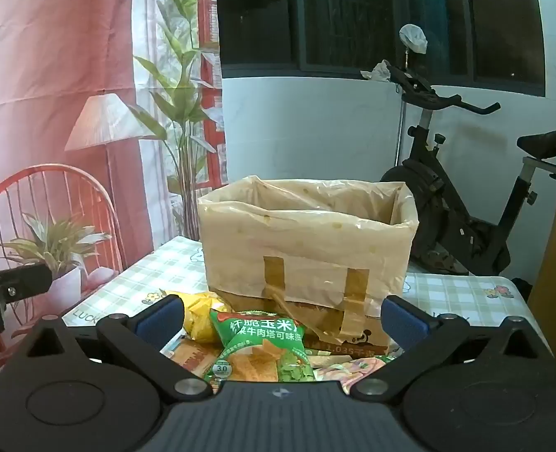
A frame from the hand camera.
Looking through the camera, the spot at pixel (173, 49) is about 74.8 centimetres away.
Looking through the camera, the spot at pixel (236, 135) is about 132.3 centimetres away.
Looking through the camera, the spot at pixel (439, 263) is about 147.5 centimetres away.
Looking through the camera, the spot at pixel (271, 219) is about 38.2 centimetres away.
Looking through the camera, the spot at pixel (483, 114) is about 114.2 centimetres away.
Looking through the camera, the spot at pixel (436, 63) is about 150.1 centimetres away.
